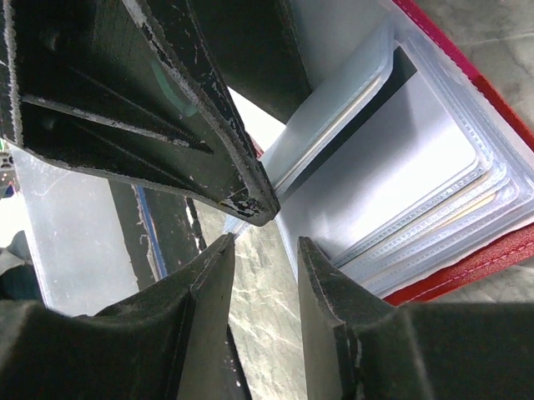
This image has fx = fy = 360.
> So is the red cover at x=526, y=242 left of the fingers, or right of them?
The side of the gripper that the red cover at x=526, y=242 is on is the right.
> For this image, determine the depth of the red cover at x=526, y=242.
The estimated depth of the red cover at x=526, y=242 from the camera is 11.0 cm.
